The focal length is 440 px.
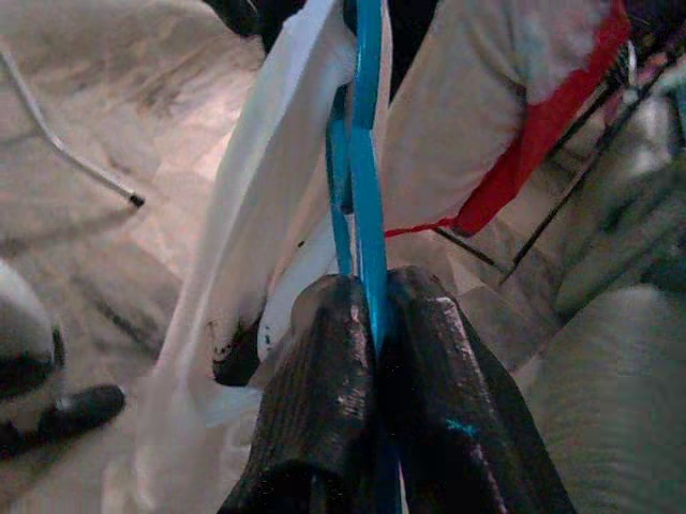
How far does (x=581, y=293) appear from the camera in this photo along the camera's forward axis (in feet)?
3.167

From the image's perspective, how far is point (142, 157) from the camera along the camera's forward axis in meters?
1.074

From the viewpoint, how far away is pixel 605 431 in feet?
1.612

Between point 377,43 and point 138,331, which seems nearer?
point 377,43

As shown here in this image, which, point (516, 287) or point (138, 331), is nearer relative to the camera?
point (138, 331)

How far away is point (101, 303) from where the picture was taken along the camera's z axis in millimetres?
826

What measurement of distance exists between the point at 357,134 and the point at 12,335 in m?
0.433

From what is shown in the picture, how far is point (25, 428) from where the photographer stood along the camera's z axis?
60.4cm

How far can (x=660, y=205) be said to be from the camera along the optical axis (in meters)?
0.871

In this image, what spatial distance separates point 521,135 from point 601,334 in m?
0.325

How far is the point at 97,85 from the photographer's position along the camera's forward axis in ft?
3.913

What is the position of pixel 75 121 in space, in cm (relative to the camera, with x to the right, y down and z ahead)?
(-69.3, -34.8, 108.7)

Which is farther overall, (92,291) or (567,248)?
(567,248)

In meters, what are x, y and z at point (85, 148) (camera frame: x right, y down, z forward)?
(-0.639, -0.267, 1.041)

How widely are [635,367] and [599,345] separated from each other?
58mm

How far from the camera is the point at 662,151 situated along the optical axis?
1.002m

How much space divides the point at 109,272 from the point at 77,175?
0.957ft
